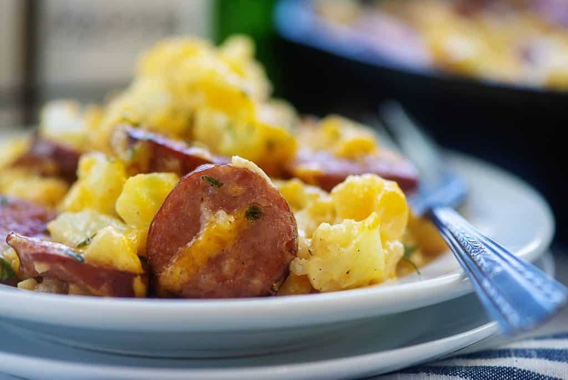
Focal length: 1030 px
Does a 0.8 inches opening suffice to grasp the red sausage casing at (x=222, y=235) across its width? nope
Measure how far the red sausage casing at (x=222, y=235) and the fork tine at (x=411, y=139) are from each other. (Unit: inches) 6.5 inches
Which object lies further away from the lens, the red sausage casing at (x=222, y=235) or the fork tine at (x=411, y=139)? the fork tine
